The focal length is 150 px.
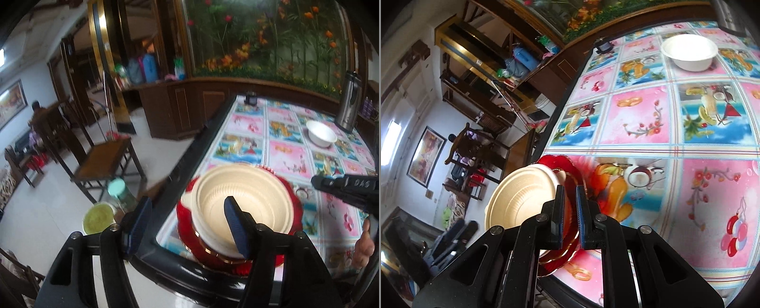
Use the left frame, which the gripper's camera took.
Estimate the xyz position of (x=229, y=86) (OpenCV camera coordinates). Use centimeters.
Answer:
(40.3, -71.7, 124.1)

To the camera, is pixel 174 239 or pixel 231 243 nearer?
pixel 231 243

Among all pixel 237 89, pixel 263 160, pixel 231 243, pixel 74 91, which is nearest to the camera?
pixel 231 243

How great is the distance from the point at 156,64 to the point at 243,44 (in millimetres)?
955

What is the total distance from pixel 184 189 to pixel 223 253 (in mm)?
171

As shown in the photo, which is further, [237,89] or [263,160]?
[237,89]

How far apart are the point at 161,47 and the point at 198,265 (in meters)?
1.715

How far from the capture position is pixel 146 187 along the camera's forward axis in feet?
4.218

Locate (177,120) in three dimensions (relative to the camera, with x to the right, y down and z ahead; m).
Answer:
(-0.120, -0.451, 1.607)

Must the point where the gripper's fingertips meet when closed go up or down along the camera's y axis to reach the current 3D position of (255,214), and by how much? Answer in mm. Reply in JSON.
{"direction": "down", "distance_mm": 45}

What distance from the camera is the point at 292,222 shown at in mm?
146

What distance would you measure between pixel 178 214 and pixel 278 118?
529 mm

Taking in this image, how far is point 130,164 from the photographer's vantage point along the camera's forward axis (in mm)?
1472

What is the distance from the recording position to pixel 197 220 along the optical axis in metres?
0.155

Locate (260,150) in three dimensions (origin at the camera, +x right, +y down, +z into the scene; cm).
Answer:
(19.6, -2.9, 35.8)

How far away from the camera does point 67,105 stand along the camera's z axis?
0.794 m

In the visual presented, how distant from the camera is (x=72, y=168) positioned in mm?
1707

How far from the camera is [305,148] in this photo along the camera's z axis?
335mm

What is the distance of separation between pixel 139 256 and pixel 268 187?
0.774 ft

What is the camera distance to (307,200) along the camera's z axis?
21.9 cm

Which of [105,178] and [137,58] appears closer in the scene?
[105,178]

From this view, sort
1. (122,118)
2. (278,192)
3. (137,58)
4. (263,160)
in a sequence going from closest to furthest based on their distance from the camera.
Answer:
1. (278,192)
2. (263,160)
3. (137,58)
4. (122,118)

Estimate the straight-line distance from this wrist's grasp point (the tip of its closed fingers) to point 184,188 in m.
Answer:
0.171

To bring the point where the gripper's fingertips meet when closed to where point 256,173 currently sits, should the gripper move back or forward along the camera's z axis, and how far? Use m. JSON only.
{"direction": "forward", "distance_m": 0.080}

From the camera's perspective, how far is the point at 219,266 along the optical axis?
0.156 meters

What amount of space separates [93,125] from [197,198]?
3.613 m

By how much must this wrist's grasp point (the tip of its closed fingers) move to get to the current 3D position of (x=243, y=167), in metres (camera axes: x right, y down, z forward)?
(0.088, -0.024, 0.087)
